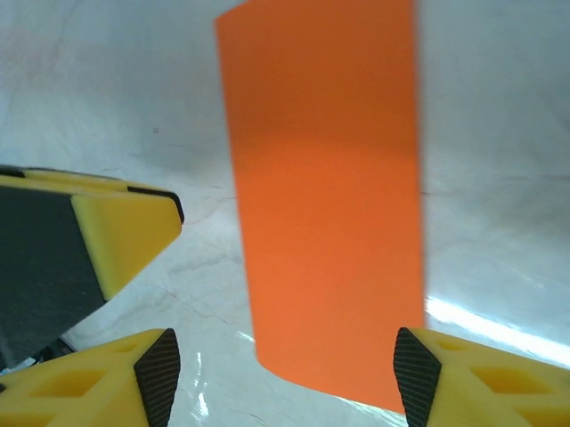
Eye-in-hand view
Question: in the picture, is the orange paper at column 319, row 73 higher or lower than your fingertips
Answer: higher

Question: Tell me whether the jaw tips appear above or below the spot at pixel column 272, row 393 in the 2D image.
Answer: above

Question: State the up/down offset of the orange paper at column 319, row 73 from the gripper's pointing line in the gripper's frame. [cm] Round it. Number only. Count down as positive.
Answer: -6

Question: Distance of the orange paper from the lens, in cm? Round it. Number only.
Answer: 15

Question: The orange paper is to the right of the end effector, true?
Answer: yes

